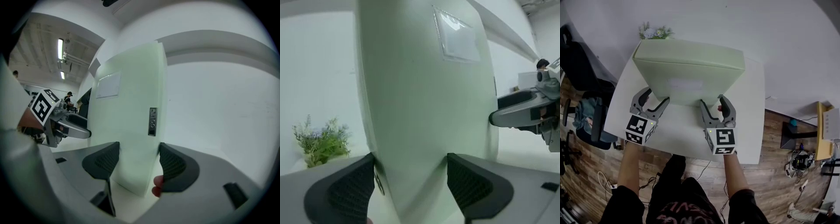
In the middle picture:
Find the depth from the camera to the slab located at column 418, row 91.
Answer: 3.5 inches
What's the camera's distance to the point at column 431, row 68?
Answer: 3.7 inches
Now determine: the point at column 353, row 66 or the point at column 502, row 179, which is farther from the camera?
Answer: the point at column 353, row 66
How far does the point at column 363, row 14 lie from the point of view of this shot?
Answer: 2.3 inches
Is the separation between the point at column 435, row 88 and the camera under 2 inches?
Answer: nope
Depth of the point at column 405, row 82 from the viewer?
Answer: 3.2 inches
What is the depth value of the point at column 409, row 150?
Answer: 3.4 inches
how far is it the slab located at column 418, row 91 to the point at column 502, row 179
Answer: 3.0 inches
